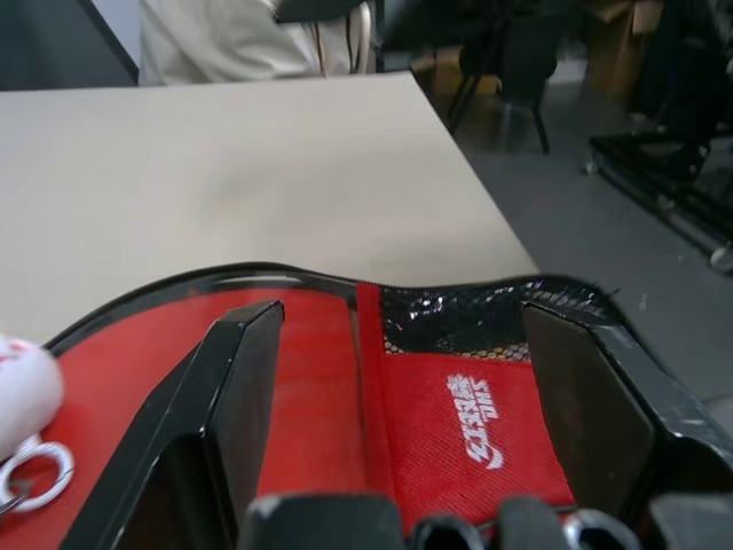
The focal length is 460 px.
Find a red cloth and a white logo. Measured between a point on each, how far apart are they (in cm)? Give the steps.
Red cloth: at (459, 444), depth ≈ 15.7 cm
White logo: at (472, 400), depth ≈ 17.1 cm
Gap in the image plane ≈ 1.4 cm
Depth gap = 17.1 - 15.7 = 1.4 cm
Total distance = √(gap in the image plane² + depth gap²) = √(1.4² + 1.4²) = 2.0 cm
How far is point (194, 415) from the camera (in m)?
0.06
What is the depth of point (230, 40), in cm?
75.4
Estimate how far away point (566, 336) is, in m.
0.08
